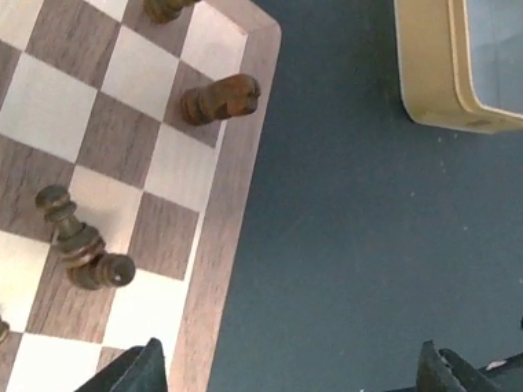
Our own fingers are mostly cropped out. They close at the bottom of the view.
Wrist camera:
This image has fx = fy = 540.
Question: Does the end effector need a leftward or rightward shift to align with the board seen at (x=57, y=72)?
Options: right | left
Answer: left

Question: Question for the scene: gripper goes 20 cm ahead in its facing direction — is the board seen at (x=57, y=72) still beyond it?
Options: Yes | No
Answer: No

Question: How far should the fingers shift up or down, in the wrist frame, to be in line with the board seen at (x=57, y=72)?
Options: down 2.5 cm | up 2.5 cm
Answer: up 2.5 cm

